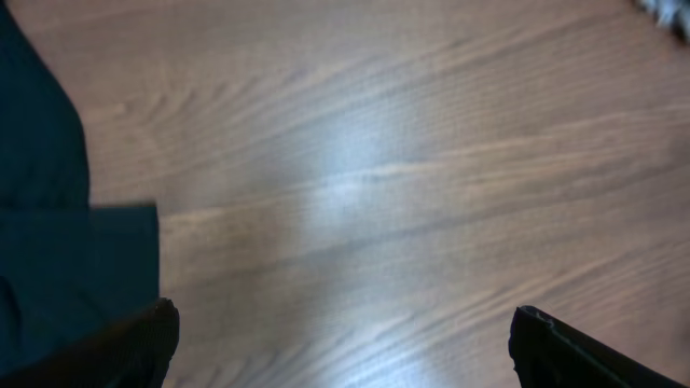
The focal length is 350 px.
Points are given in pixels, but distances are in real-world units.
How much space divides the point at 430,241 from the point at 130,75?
357mm

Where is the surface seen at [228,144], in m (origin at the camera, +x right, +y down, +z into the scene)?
(-0.122, -0.051, 0.362)

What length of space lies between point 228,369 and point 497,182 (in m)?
0.35

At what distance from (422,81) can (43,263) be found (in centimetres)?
42.1

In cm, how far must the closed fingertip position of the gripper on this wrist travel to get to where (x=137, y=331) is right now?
4.9

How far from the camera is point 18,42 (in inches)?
13.13

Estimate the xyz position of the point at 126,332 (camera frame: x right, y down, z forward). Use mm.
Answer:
(-47, 29, 74)

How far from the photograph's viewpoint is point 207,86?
1.181ft

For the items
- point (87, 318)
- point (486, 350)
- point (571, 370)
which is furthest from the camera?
point (486, 350)

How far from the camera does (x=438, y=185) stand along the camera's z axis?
0.39m

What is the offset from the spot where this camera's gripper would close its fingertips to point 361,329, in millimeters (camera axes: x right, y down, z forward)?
(18, 111, 282)

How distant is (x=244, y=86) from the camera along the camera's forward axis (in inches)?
14.34

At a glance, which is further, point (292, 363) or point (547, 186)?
point (547, 186)

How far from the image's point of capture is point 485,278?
15.46 inches

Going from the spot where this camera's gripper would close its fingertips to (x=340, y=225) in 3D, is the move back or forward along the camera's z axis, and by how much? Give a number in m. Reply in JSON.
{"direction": "forward", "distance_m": 0.279}

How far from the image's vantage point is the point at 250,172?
1.194ft

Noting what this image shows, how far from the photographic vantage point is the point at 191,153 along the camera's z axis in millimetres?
357

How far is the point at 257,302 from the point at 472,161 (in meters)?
0.28

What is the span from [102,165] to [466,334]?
16.64 inches

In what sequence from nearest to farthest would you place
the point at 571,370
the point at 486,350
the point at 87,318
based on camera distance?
the point at 571,370, the point at 87,318, the point at 486,350

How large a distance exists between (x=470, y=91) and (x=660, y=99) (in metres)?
0.24

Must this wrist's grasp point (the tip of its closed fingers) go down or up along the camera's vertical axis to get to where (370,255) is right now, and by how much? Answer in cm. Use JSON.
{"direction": "down", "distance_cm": 3.2}

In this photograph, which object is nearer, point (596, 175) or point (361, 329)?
point (361, 329)

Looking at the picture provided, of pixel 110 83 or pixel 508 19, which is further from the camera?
pixel 508 19

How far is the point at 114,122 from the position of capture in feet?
1.15

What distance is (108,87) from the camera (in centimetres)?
34.9

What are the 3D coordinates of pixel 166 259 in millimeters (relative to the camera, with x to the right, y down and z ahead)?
(-182, 65, 353)
